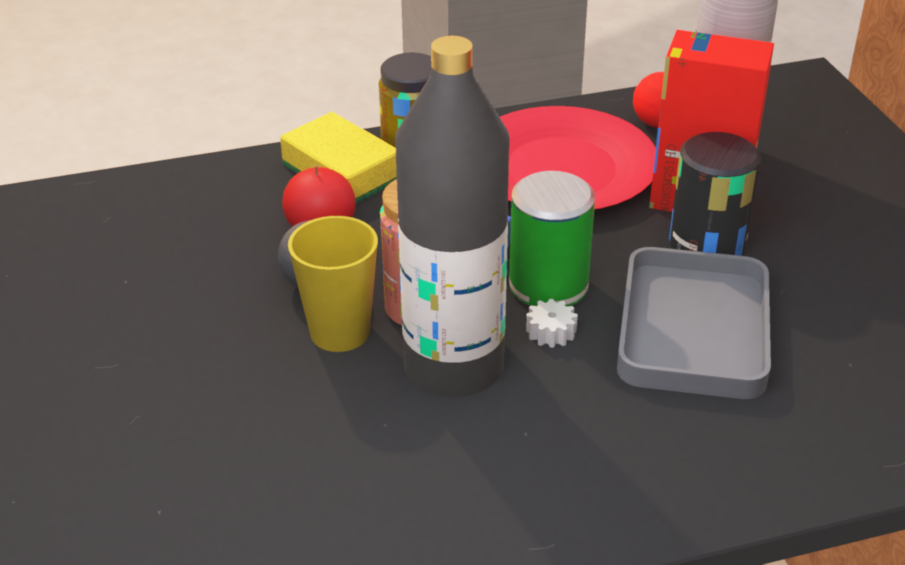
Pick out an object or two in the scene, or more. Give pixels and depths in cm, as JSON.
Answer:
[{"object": "gear", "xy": [551, 323], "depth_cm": 114.7}, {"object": "sponge", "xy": [341, 153], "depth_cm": 133.3}]

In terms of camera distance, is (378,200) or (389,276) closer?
(389,276)

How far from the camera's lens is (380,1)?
3.574 m

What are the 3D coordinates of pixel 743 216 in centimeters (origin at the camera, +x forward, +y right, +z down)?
(121.0, 27.2, -6.2)

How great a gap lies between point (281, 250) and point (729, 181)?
41.4 cm

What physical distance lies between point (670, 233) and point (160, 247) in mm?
500

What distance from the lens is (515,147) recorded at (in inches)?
55.06

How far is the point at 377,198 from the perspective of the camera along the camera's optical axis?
1.333 meters

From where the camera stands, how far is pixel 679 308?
1.187m

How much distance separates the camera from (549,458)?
1.044 meters

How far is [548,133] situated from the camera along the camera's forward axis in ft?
4.651

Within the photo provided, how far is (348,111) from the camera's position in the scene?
3115mm

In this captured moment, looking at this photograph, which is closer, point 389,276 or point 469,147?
point 469,147

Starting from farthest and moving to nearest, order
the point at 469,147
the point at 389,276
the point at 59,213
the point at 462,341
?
the point at 59,213, the point at 389,276, the point at 462,341, the point at 469,147

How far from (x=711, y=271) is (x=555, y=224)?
0.632ft

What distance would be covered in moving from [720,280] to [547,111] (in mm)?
323

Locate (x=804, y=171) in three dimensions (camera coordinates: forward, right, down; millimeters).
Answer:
(1368, 373, -118)

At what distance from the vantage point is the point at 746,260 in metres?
1.214
